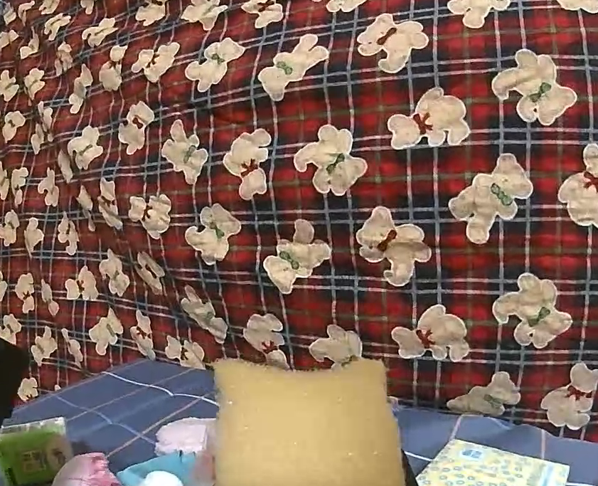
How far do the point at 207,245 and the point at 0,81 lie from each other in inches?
28.67

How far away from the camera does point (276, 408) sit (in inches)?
3.76

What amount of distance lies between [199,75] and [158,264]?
0.248m

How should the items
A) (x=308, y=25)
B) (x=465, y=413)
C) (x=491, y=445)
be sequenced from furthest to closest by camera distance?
1. (x=308, y=25)
2. (x=465, y=413)
3. (x=491, y=445)

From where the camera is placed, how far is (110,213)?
0.585 metres

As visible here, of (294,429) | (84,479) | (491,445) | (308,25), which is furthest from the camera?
(308,25)

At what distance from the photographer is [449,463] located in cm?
23.6

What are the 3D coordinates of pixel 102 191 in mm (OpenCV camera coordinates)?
(-278, -86, 584)

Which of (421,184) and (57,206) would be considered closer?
(421,184)

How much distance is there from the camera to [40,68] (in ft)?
2.229

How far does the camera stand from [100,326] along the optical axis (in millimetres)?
677

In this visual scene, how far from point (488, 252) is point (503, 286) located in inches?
1.36

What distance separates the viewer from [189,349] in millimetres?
584

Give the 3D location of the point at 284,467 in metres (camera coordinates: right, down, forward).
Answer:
(-0.003, 0.047, 0.083)

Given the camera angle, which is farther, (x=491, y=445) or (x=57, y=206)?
(x=57, y=206)

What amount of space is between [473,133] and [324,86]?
152 mm

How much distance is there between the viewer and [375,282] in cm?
42.6

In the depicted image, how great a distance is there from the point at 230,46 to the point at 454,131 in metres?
0.281

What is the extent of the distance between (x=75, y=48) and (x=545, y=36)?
0.666 m

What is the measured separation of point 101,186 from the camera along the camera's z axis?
584mm

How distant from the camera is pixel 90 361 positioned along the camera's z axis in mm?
683

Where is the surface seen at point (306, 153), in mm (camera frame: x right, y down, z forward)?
(7, -92, 442)

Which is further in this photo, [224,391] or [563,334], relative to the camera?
[563,334]
